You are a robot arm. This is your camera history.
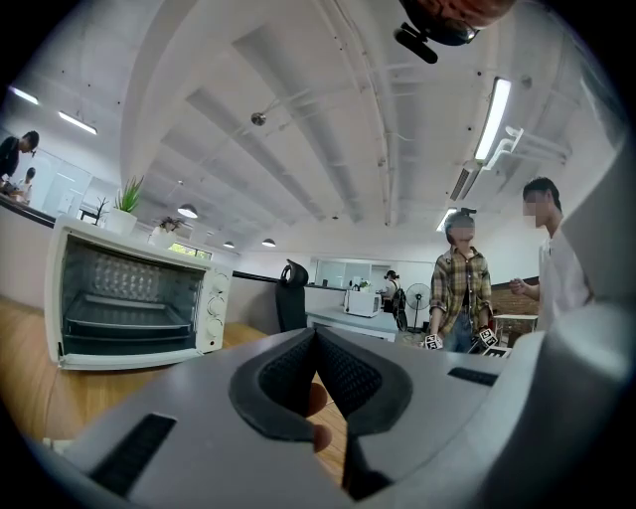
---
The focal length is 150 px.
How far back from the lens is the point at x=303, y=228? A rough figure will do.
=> 6.1 metres
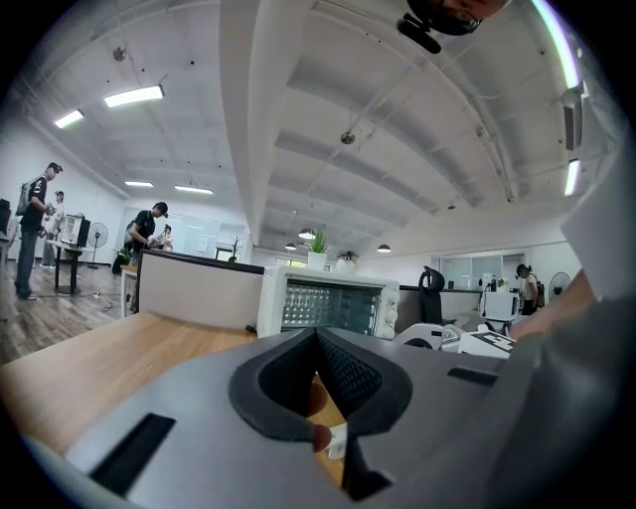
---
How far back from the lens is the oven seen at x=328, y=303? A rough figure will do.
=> 0.6 metres
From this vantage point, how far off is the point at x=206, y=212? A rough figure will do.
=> 4.3 metres
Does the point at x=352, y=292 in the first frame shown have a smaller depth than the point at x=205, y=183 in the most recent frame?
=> yes
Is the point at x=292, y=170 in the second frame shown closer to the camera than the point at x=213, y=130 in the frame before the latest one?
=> no
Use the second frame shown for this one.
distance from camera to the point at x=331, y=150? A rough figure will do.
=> 2.9 metres
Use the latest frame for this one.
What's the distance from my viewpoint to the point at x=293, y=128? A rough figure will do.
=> 2.4 metres
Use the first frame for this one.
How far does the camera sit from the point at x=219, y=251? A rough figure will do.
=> 5.7 metres
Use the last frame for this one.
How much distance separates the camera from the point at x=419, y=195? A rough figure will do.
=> 3.8 metres
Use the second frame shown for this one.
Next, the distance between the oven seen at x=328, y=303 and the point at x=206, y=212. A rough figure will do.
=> 5.4 metres
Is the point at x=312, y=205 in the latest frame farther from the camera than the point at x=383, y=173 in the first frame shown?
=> yes
